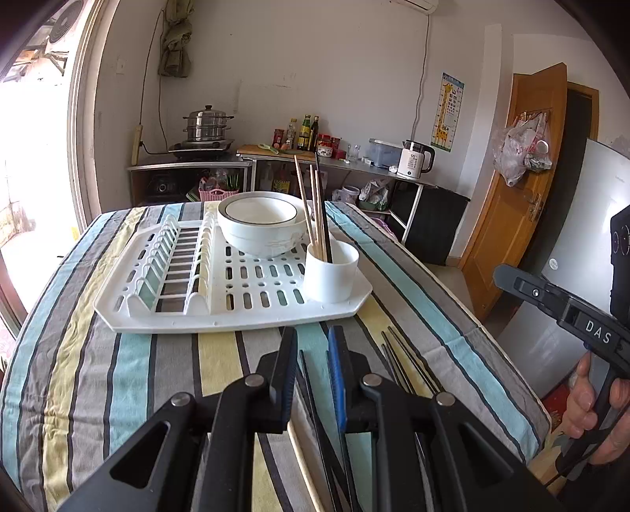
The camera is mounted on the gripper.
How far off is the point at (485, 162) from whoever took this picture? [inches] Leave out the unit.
57.1
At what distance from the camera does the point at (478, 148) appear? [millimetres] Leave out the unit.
1472
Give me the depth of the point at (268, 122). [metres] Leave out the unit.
1.374
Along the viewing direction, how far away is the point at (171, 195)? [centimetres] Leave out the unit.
119.9
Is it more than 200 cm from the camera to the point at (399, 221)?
No
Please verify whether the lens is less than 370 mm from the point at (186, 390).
Yes
